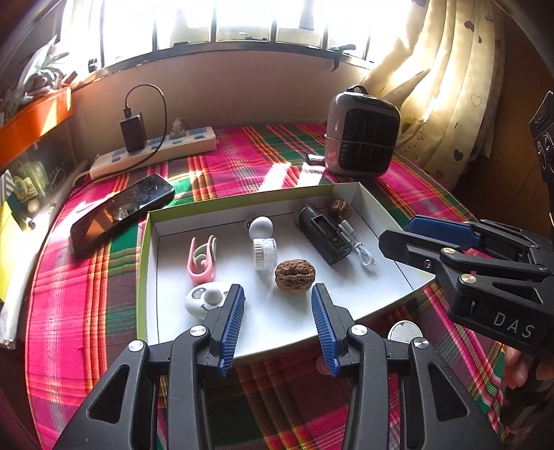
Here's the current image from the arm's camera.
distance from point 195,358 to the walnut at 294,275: 0.108 metres
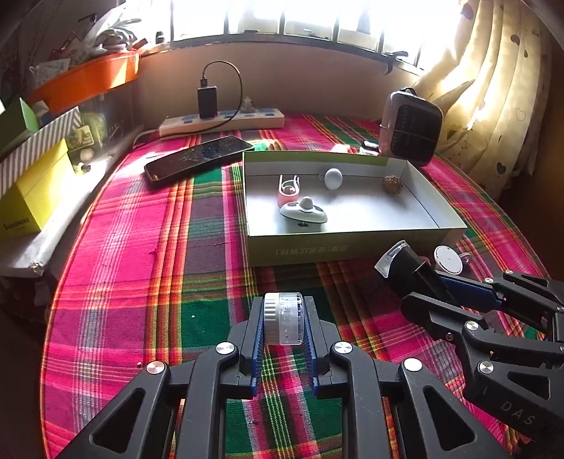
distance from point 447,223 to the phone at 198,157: 0.342 metres
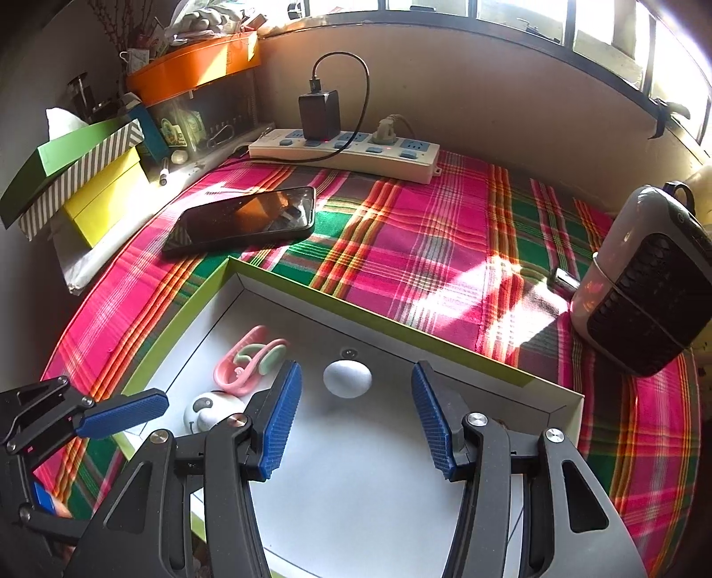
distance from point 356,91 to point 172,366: 0.457 metres
